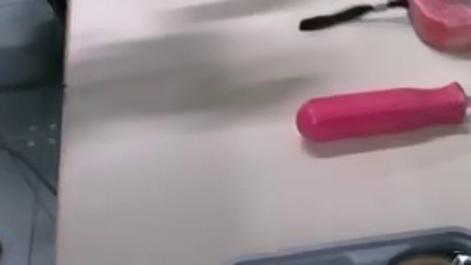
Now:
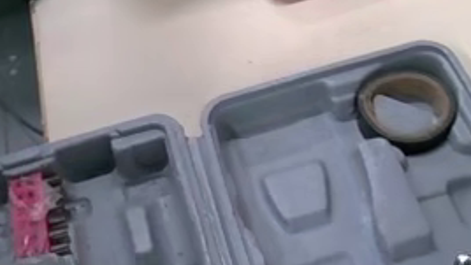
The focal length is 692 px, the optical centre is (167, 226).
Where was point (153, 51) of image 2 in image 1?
[178, 189]
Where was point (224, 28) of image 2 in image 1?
[253, 175]
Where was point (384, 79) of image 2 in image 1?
[412, 262]
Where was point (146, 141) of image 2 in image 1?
out of view
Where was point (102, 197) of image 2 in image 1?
out of view
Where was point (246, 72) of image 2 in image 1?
[271, 227]
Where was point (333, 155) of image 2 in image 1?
out of view
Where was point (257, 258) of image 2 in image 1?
out of view
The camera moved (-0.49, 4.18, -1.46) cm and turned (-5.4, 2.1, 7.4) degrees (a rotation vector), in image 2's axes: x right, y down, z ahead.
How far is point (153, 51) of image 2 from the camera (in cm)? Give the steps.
Match in image 1: (178, 189)
Lens distortion: small
Without the rotation = (178, 189) rotated by (5.4, -2.1, -7.4) degrees = (144, 124)
Disparity in y = 124 - 51 = 73 px
Pixels from centre = 124 - 226 = -102 px
Depth = (focal length * move down - pixels from centre * move ahead) / disparity = (692 * 4.18 - (-102) * (-1.46)) / 73 = (2892.56 - 148.92) / 73 = 2743.64 / 73 = 37.6 cm
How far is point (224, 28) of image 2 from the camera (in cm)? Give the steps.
Match in image 1: (253, 175)
Lens distortion: small
Without the rotation = (253, 175) rotated by (5.4, -2.1, -7.4) degrees = (217, 100)
Disparity in y = 100 - 28 = 72 px
Pixels from centre = 100 - 226 = -126 px
Depth = (focal length * move down - pixels from centre * move ahead) / disparity = (692 * 4.18 - (-126) * (-1.46)) / 72 = (2892.56 - 183.96) / 72 = 2708.6 / 72 = 37.6 cm
